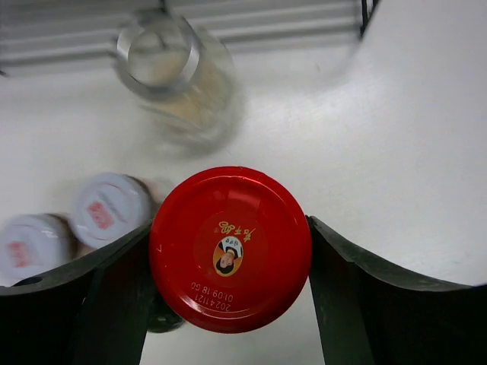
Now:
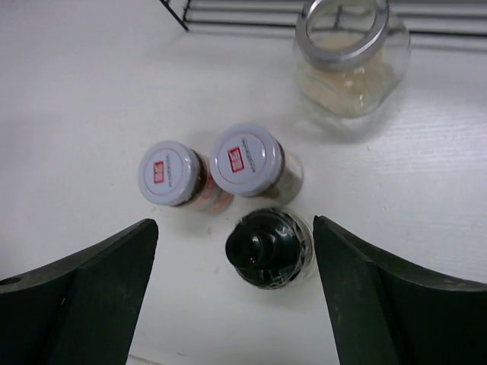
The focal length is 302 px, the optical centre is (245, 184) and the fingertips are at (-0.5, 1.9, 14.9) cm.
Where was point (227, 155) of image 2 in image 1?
[89, 214]
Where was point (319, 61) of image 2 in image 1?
[153, 93]
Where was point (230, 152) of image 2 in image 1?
[92, 209]
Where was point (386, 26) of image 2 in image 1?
[199, 41]
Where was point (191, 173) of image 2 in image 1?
[58, 242]
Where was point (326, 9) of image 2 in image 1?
[138, 45]
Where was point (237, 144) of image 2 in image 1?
[95, 199]
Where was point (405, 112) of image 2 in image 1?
[250, 110]
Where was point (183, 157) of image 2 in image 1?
[41, 229]
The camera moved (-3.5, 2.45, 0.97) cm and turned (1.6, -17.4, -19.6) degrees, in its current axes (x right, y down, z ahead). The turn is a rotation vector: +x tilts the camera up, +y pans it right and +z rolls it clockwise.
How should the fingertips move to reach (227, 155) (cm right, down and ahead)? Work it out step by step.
In image 1: (89, 214)
Lens distortion: small
Without the rotation = (89, 214) rotated by (-1.6, 17.4, 19.6) degrees = (188, 185)
Shift in x = 188 − 227 = -39 px
Pixels from centre = 188 − 245 = -57 px
Depth = (focal length × move right − pixels from centre × move ahead) ÷ shift = (302 × (-3.5) − (-57) × 0.97) ÷ (-39) = (-1057 − (-55.29)) ÷ (-39) = -1001.71 ÷ (-39) = 25.7 cm
Right of the camera = (x − centre x) × depth ÷ focal length = (227 − 245) × 25.7 ÷ 302 = -1.5 cm
Down from the camera = (y − centre y) × depth ÷ focal length = (155 − 184) × 25.7 ÷ 302 = -2.5 cm
Offset = (right, down, depth) − fingertips = (-1.5, -2.5, 25.7) − (-0.5, 1.9, 14.9) = (-1.0, -4.4, 10.8) cm
Between the fingers? no
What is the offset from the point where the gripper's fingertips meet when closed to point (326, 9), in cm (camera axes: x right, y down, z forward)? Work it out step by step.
In image 1: (138, 45)
Lens distortion: small
Without the rotation = (138, 45) rotated by (-1.6, 17.4, 19.6) degrees = (281, 48)
Shift in x = 281 − 326 = -45 px
Pixels from centre = 281 − 245 = 36 px
Depth = (focal length × move right − pixels from centre × move ahead) ÷ shift = (302 × (-3.5) − 36 × 0.97) ÷ (-45) = (-1057 − 34.92) ÷ (-45) = -1091.92 ÷ (-45) = 24.3 cm
Right of the camera ≈ 6.7 cm
Down from the camera ≈ -14.3 cm
Offset = (right, down, depth) − fingertips = (6.7, -14.3, 24.3) − (-0.5, 1.9, 14.9) = (7.2, -16.2, 9.4) cm
Between the fingers? no
